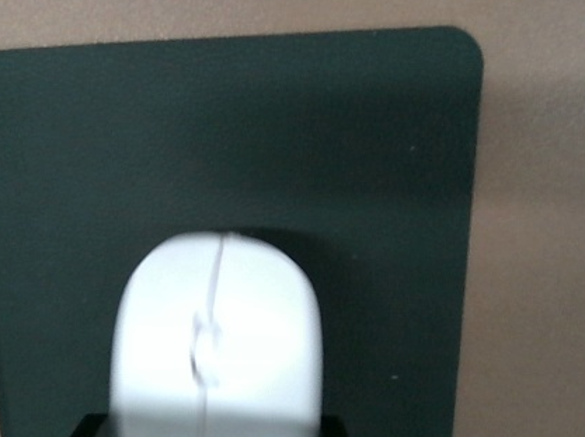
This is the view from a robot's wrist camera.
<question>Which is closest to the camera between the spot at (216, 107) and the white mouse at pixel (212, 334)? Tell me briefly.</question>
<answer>The white mouse at pixel (212, 334), it seems.</answer>
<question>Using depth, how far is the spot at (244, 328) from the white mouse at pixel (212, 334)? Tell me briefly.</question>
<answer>0.8 cm or so.</answer>
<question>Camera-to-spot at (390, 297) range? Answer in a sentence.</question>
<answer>It's roughly 17.1 cm from the lens.</answer>
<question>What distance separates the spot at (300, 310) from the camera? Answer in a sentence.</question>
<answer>It's about 14.1 cm away.</answer>
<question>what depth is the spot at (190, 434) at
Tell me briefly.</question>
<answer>Maybe 13.5 cm.</answer>
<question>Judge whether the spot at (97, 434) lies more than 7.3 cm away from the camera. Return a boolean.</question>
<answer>true</answer>
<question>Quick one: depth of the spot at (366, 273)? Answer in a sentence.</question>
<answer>It's 17.0 cm away.</answer>
